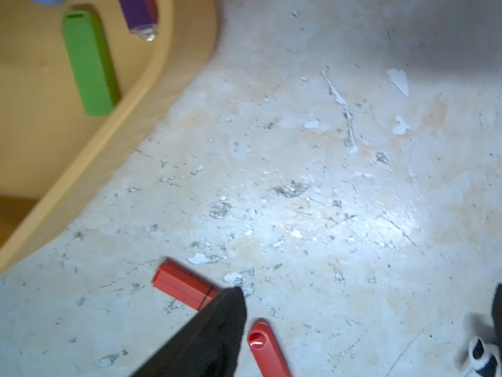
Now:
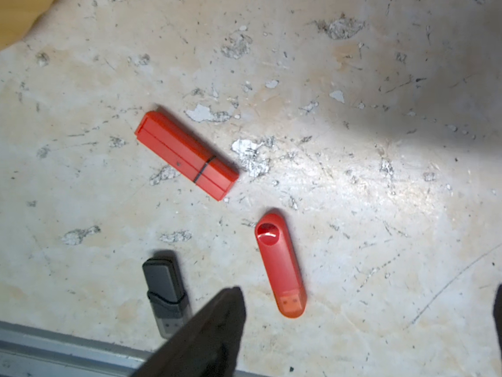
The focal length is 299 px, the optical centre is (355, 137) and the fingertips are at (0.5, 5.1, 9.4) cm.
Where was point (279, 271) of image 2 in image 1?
[269, 366]
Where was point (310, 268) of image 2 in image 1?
[293, 359]
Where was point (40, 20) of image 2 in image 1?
[78, 213]
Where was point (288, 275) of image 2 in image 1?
[276, 368]
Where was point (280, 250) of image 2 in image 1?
[268, 349]
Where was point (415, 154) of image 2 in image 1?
[359, 266]
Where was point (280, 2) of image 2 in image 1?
[248, 179]
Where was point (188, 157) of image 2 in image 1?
[191, 293]
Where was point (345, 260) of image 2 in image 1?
[319, 349]
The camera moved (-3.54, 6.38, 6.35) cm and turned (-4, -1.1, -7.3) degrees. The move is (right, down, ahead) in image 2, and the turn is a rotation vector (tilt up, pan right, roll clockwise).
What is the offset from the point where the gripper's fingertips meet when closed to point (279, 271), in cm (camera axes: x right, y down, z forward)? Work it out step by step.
In image 1: (269, 366)
Lens distortion: small, but non-square pixels can throw off triangulation
Estimated depth ≈ 17.4 cm
Right of the camera ≈ -4.5 cm
Down from the camera ≈ 7.3 cm
Offset = (right, down, depth) - fingertips = (-4.5, 7.3, 17.4) - (0.5, 5.1, 9.4) = (-5.0, 2.2, 8.0) cm
Is that point where the fingertips would close? no
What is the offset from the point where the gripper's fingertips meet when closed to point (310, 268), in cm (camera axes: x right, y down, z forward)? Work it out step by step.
In image 1: (293, 359)
Lens distortion: small, but non-square pixels can throw off triangulation
Estimated depth ≈ 18.2 cm
Right of the camera ≈ -2.7 cm
Down from the camera ≈ 7.4 cm
Offset = (right, down, depth) - fingertips = (-2.7, 7.4, 18.2) - (0.5, 5.1, 9.4) = (-3.2, 2.3, 8.8) cm
Is that point where the fingertips would close? no
